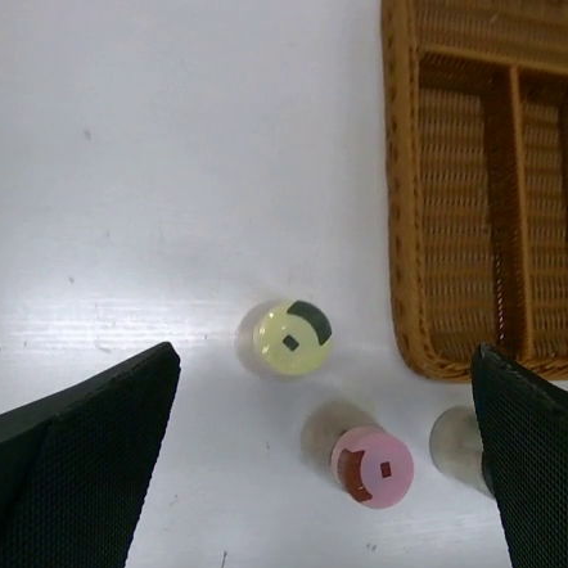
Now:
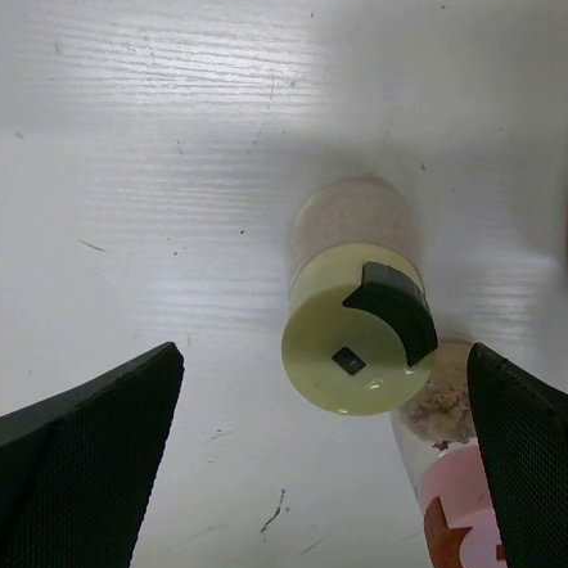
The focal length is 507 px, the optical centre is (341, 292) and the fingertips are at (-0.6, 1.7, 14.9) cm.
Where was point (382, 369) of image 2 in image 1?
[306, 346]
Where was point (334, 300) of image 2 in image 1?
[282, 311]
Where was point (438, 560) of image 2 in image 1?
[349, 484]
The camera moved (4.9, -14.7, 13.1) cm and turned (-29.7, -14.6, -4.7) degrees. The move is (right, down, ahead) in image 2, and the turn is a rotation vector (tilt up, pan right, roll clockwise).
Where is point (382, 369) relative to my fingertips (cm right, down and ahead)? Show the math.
Match in image 1: (306, 346)
Lens distortion: small
Without the rotation = (306, 346) rotated by (29.7, 14.6, 4.7) degrees = (449, 70)
Shift in y = 70 − 369 = -299 px
Pixels from centre = 70 − 292 = -222 px
Depth = (focal length × move down − pixels from centre × move ahead) ÷ shift = (507 × (-14.7) − (-222) × 13.1) ÷ (-299) = (-7452.9 − (-2908.2)) ÷ (-299) = -4544.7 ÷ (-299) = 15.2 cm
Right of the camera = (x − centre x) × depth ÷ focal length = (382 − 341) × 15.2 ÷ 507 = 1.2 cm
Down from the camera = (y − centre y) × depth ÷ focal length = (369 − 292) × 15.2 ÷ 507 = 2.3 cm
Offset = (right, down, depth) − fingertips = (1.2, 2.3, 15.2) − (-0.6, 1.7, 14.9) = (1.8, 0.6, 0.3) cm
Between the fingers? yes
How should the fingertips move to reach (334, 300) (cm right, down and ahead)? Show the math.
Match in image 1: (282, 311)
Lens distortion: small
Without the rotation = (282, 311) rotated by (29.7, 14.6, 4.7) degrees = (426, 26)
Shift in y = 26 − 300 = -274 px
Pixels from centre = 26 − 292 = -266 px
Depth = (focal length × move down − pixels from centre × move ahead) ÷ shift = (507 × (-14.7) − (-266) × 13.1) ÷ (-274) = (-7452.9 − (-3484.6)) ÷ (-274) = -3968.3 ÷ (-274) = 14.5 cm
Right of the camera = (x − centre x) × depth ÷ focal length = (334 − 341) × 14.5 ÷ 507 = -0.2 cm
Down from the camera = (y − centre y) × depth ÷ focal length = (300 − 292) × 14.5 ÷ 507 = 0.2 cm
Offset = (right, down, depth) − fingertips = (-0.2, 0.2, 14.5) − (-0.6, 1.7, 14.9) = (0.4, -1.5, -0.4) cm
Between the fingers? maybe
